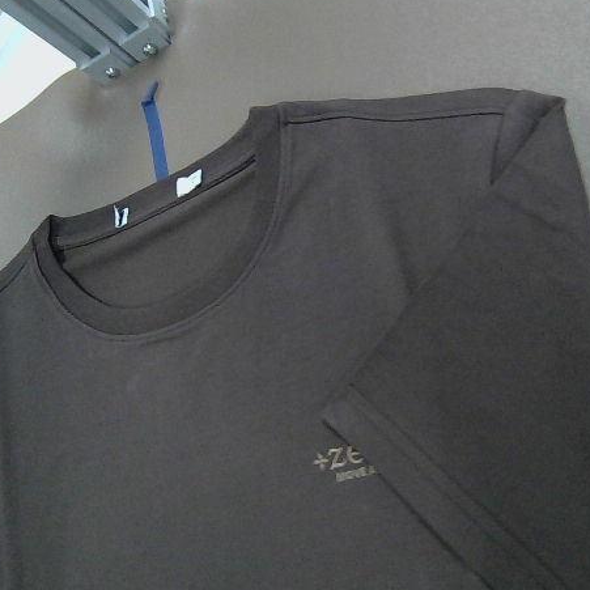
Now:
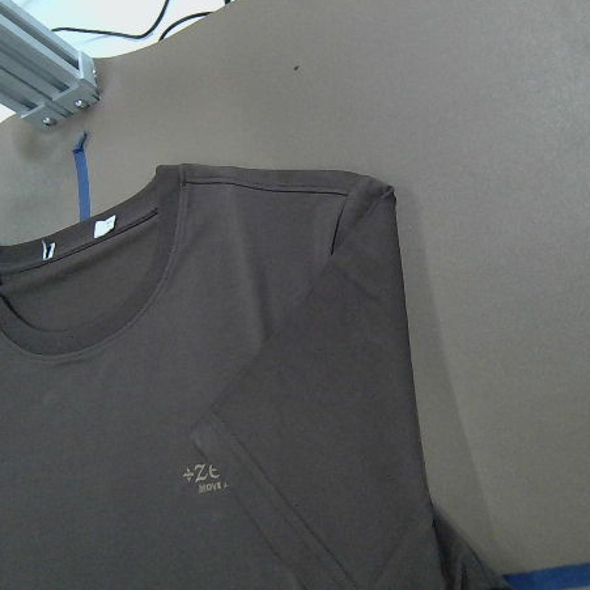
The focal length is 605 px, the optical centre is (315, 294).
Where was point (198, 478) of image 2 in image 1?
[334, 464]
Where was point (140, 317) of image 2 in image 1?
[242, 281]
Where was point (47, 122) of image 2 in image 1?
[110, 73]
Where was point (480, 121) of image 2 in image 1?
out of view
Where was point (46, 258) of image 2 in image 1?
[119, 225]
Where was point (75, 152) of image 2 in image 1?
[144, 105]
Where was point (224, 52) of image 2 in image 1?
out of view
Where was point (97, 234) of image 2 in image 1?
[180, 193]
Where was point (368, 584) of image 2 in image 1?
[586, 582]
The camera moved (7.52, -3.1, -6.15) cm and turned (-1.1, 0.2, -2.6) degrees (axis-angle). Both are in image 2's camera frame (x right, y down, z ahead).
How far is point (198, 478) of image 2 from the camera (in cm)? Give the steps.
Same point in image 1: (334, 464)
Lens distortion: small
With the camera's turn undone = (334, 464) rotated by (1.1, -0.2, 2.6) degrees = (324, 452)
Disparity in x = 324 - 198 = 126 px
Pixels from centre = 324 - 315 = 9 px
Depth = (focal length × move right - pixels from centre × move ahead) / disparity = (605 × 7.52 - 9 × (-6.15)) / 126 = (4549.6 - (-55.35)) / 126 = 4604.95 / 126 = 36.5 cm
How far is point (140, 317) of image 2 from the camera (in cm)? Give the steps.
Same point in image 1: (242, 281)
Lens distortion: small
With the camera's turn undone = (242, 281) rotated by (1.1, -0.2, 2.6) degrees = (241, 266)
Disparity in x = 241 - 140 = 101 px
Pixels from centre = 241 - 315 = -74 px
Depth = (focal length × move right - pixels from centre × move ahead) / disparity = (605 × 7.52 - (-74) × (-6.15)) / 101 = (4549.6 - 455.1) / 101 = 4094.5 / 101 = 40.5 cm
